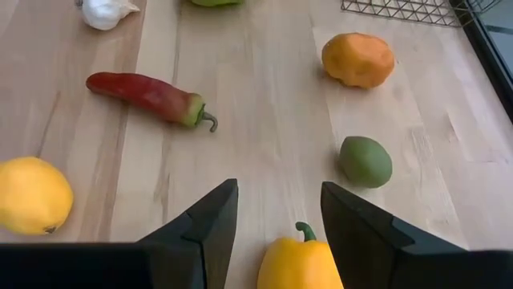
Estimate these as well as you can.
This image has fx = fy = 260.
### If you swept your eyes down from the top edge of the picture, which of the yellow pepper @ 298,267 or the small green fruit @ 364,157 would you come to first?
the small green fruit

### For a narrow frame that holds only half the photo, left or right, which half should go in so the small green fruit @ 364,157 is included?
right

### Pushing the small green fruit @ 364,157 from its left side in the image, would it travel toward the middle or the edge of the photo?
the edge

